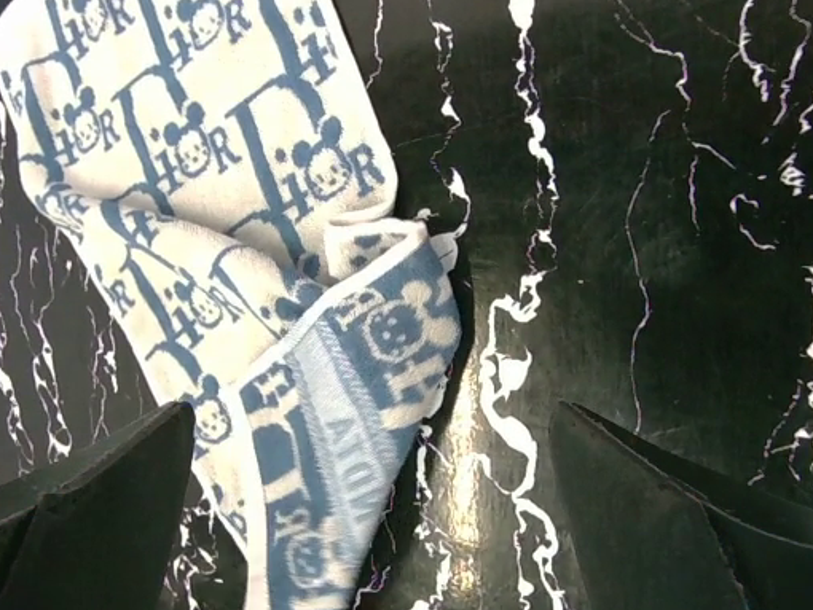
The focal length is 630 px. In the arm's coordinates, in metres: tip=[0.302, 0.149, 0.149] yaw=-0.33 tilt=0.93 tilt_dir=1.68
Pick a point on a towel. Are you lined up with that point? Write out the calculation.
Towel: at (203, 148)
Going straight down, the gripper lands at: (533, 365)
Offset right in the image ≈ -0.180 m
Offset up in the image ≈ 0.113 m
Image right, in the arm's axes = (cos(yaw), sin(yaw)) = (cos(-0.33), sin(-0.33)) = (0.946, -0.324)
Image up, in the arm's axes = (-sin(yaw), cos(yaw)) = (0.324, 0.946)
Move = offset right × image right + offset up × image up = -0.180 × (0.946, -0.324) + 0.113 × (0.324, 0.946) = (-0.134, 0.165) m
Target = tip + move = (0.302, 0.149) + (-0.134, 0.165) = (0.168, 0.314) m
Length of the move = √((-0.134)² + 0.165²) = 0.213 m
Lined up (within 0.02 m)? 0.213 ≥ 0.02, so no
